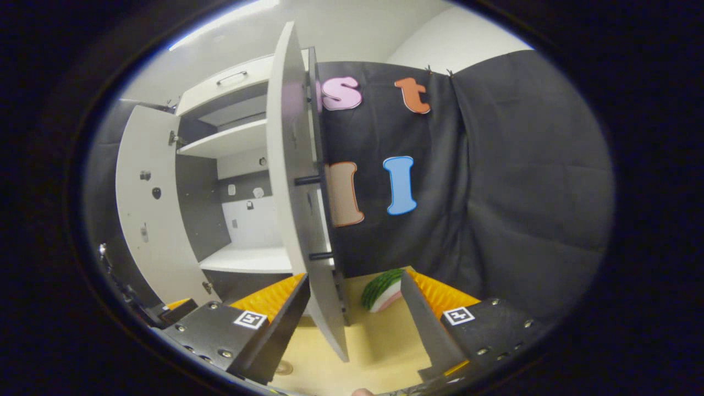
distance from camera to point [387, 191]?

761 millimeters

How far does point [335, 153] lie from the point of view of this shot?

718 millimeters

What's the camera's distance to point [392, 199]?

769 millimeters

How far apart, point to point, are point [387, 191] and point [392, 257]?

370 millimeters

